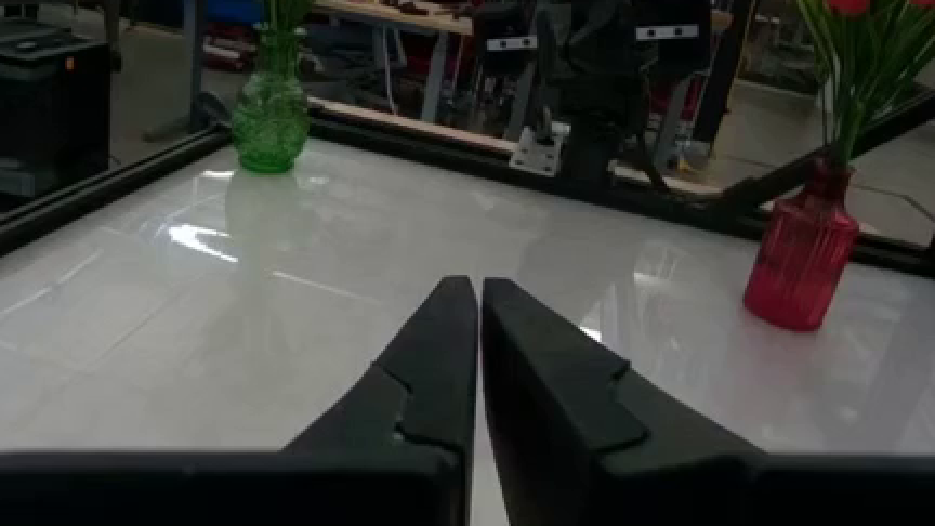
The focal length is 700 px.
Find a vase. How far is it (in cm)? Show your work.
Pixel: (812, 230)
Endpoints: (780, 326), (833, 168)
Span in pixels = sqrt((833 - 780)**2 + (326 - 168)**2) = 167 px
True span ~ 12.6 cm
Distance = focal length * true span / span in pixels = 700 * 12.6 / 167 = 52.8 cm
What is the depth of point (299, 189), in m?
0.65
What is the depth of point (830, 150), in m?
0.51
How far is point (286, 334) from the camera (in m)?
0.42
